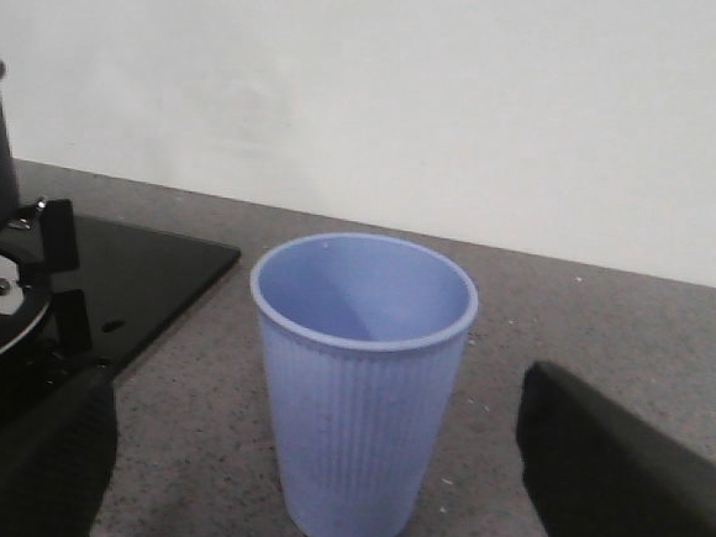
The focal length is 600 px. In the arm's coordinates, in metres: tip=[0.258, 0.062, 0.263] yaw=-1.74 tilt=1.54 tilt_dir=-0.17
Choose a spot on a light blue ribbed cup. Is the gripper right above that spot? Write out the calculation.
Light blue ribbed cup: pixel (366, 315)
Spot straight below the gripper: below the image
Gap right in the image ≈ 0.019 m
Gap up in the image ≈ 0.134 m
Image right, in the arm's axes = (cos(yaw), sin(yaw)) = (cos(-1.74), sin(-1.74)) = (-0.168, -0.986)
Image up, in the arm's axes = (-sin(yaw), cos(yaw)) = (0.986, -0.168)
Move = gap right × image right + gap up × image up = 0.019 × (-0.168, -0.986) + 0.134 × (0.986, -0.168) = (0.129, -0.041) m
Goal = tip + move = (0.258, 0.062) + (0.129, -0.041) = (0.387, 0.021) m
Length of the move = √(0.129² + (-0.041)²) = 0.135 m
Lined up (within 0.02 m)? 0.135 ≥ 0.02, so no
